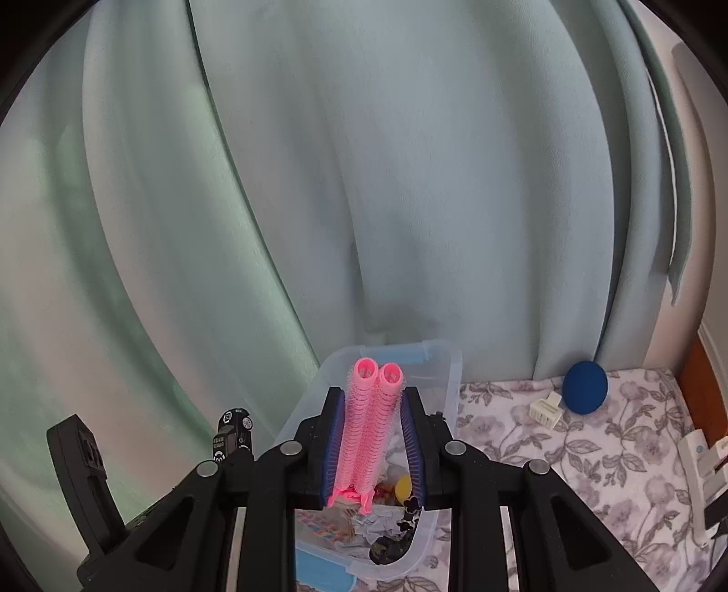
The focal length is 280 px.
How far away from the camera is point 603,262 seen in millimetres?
244

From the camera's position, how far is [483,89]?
208 millimetres

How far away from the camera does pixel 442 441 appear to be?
84 mm

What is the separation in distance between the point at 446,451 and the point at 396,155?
28.4 centimetres

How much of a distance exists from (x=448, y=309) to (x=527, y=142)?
0.788 feet

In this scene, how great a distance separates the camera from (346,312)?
438 mm

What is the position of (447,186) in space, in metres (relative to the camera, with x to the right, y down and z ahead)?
(0.087, -0.137, 0.278)

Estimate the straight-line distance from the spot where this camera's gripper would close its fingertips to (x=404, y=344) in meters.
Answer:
0.28

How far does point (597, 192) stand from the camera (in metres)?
0.20

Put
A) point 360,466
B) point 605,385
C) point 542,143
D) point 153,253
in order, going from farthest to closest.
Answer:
point 605,385 > point 153,253 > point 542,143 > point 360,466

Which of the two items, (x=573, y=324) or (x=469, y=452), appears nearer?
(x=469, y=452)

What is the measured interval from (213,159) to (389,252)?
273mm

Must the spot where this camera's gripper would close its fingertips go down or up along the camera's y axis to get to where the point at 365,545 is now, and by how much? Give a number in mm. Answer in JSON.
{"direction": "down", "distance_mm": 226}

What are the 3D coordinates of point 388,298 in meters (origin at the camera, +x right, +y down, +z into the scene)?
(0.029, -0.020, 0.402)

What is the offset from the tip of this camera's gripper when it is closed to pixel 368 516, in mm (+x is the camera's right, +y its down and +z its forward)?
(-1, 197, 135)

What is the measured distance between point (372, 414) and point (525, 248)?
0.987 feet

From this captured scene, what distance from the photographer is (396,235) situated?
0.33 meters

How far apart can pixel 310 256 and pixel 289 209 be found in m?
0.07

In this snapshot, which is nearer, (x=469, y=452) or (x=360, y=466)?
(x=469, y=452)

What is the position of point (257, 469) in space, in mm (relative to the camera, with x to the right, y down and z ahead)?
(-31, 44, 66)

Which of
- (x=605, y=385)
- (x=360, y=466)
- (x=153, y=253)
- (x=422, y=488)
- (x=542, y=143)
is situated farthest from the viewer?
(x=605, y=385)

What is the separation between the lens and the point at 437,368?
0.40m

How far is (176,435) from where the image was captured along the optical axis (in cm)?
26.1

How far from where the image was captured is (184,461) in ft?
0.87

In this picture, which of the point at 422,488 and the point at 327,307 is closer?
the point at 422,488

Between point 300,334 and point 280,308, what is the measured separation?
0.193 feet

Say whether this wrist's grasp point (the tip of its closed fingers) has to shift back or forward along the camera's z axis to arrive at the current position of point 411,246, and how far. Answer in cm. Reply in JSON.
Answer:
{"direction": "forward", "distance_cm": 20.2}
